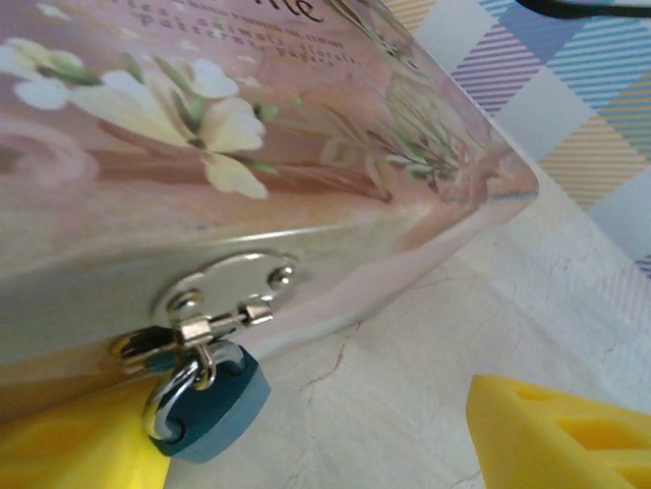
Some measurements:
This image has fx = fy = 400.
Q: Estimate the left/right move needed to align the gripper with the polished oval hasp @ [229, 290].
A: Left: 1.5 centimetres
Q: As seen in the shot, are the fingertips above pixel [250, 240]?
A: No
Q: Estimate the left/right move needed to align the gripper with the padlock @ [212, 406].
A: Left: 2.2 centimetres
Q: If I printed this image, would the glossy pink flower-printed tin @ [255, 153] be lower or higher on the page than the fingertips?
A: Higher
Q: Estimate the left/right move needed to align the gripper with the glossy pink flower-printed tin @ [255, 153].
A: Left: 1.2 centimetres
